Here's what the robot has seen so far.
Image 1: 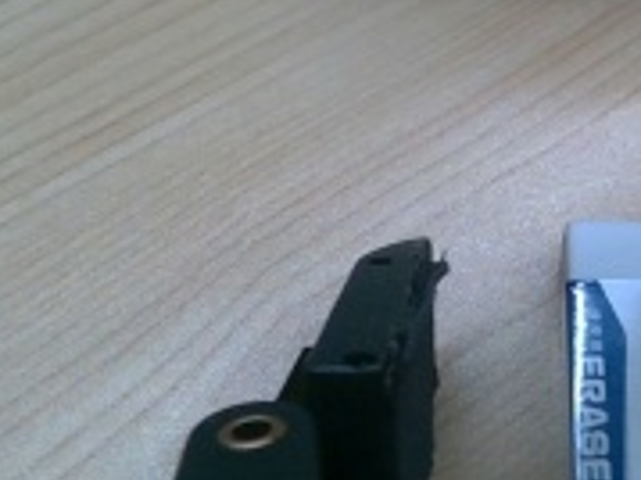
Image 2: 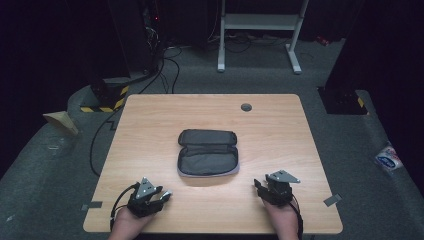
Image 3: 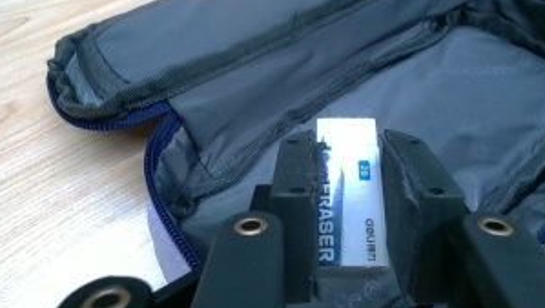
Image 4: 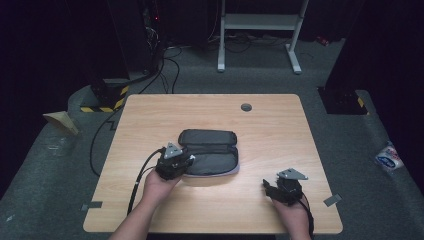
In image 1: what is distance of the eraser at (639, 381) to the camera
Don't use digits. eight centimetres
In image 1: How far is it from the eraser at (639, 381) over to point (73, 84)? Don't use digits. eleven centimetres
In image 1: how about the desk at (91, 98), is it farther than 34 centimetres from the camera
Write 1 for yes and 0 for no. 0
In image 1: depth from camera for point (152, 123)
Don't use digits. fourteen centimetres
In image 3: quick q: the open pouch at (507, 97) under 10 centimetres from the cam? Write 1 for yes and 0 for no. 0
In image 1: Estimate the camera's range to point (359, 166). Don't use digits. thirteen centimetres
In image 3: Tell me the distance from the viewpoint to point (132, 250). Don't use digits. sixteen centimetres
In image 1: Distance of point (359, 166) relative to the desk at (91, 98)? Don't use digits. five centimetres
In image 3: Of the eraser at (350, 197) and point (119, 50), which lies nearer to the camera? the eraser at (350, 197)
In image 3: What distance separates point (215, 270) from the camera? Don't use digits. six centimetres
